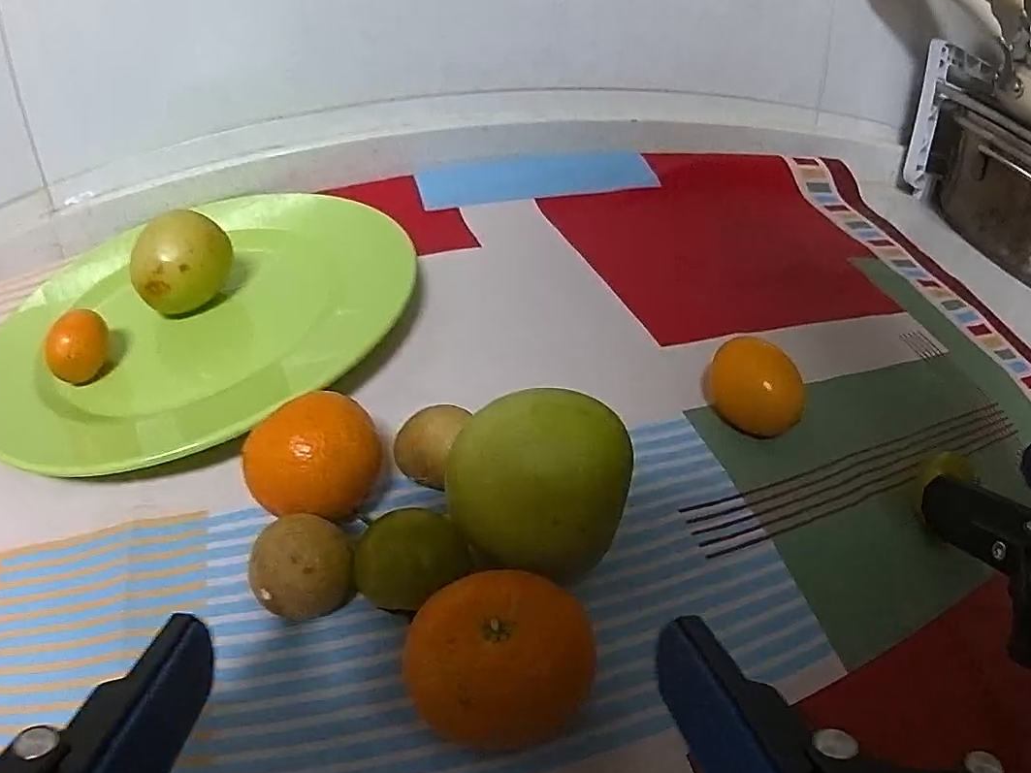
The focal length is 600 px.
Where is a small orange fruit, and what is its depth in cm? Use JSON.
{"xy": [498, 649], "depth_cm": 11.3}
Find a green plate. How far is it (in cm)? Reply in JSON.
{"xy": [320, 281], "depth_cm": 26.4}
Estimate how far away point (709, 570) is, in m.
0.16
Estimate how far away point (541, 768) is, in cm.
12.4
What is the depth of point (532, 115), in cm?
33.6
